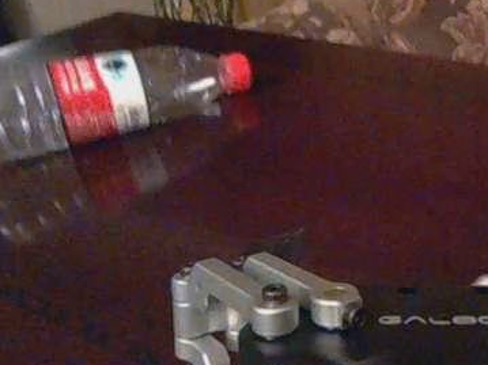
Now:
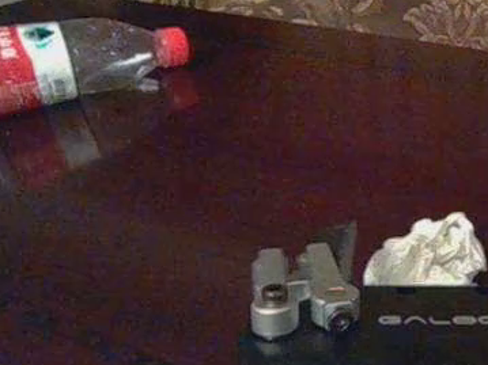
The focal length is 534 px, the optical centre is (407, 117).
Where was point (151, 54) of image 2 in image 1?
[215, 81]
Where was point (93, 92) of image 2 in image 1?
[163, 120]
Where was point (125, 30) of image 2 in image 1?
[192, 58]
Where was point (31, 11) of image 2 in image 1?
[91, 33]
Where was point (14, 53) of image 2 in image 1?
[93, 84]
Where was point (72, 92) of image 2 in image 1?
[145, 121]
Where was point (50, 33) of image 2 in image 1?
[125, 63]
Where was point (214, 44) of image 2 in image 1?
[272, 67]
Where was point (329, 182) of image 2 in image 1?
[402, 215]
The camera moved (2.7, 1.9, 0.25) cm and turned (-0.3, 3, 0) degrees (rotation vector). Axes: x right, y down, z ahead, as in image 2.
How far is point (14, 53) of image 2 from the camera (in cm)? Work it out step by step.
In image 1: (93, 84)
Lens distortion: too large to triangulate
Estimated depth ≈ 36.2 cm
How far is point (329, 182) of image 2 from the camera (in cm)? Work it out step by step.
In image 1: (402, 215)
Lens distortion: small
With the camera's turn undone = (402, 215) rotated by (0.3, -3, 0) degrees = (374, 212)
Disparity in x = 374 − 329 = 45 px
Pixels from centre = 374 − 407 = -33 px
Depth = (focal length × move right − pixels from centre × move ahead) ÷ disparity = (534 × 2.7 − (-33) × 0.25) ÷ 45 = (1441.8 − (-8.25)) ÷ 45 = 1450.05 ÷ 45 = 32.2 cm
